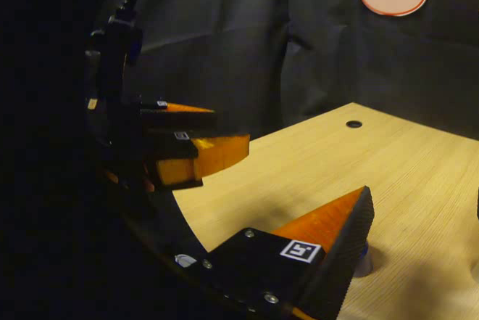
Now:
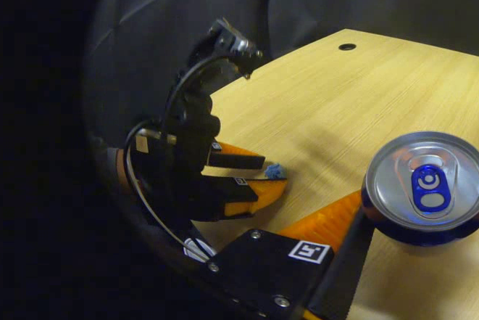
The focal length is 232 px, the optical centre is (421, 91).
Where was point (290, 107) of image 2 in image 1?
[294, 172]
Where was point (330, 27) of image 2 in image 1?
[339, 100]
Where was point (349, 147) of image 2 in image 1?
hidden
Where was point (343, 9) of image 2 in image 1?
[352, 86]
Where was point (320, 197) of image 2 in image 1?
hidden
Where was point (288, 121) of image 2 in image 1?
[292, 183]
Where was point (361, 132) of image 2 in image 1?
hidden
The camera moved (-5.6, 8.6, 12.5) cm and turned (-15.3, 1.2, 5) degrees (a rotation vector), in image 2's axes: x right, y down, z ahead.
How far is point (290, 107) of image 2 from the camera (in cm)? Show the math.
In image 1: (294, 172)
Lens distortion: too large to triangulate
Estimated depth ≈ 39.7 cm
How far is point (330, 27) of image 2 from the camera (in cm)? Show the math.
In image 1: (339, 100)
Lens distortion: too large to triangulate
Estimated depth ≈ 71.1 cm
